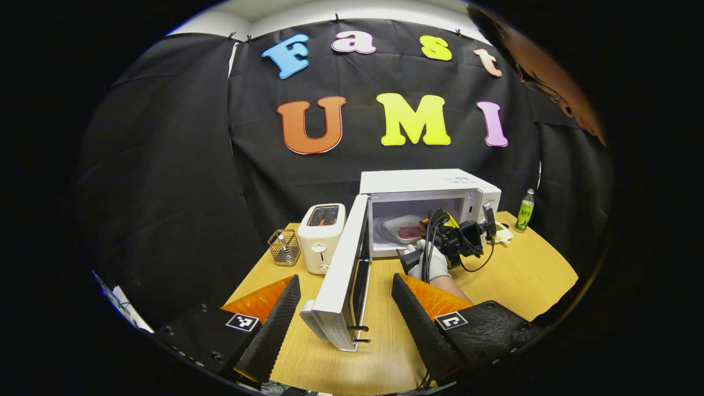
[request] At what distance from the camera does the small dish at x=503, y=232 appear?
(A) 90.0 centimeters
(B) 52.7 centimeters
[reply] (B) 52.7 centimeters
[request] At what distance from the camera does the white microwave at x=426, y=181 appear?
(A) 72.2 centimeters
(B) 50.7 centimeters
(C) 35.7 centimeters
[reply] (B) 50.7 centimeters
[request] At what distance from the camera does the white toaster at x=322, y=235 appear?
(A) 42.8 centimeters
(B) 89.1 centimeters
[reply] (A) 42.8 centimeters
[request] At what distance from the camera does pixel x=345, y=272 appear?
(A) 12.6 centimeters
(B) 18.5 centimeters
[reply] (B) 18.5 centimeters
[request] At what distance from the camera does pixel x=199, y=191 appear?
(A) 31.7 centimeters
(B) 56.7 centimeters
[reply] (B) 56.7 centimeters
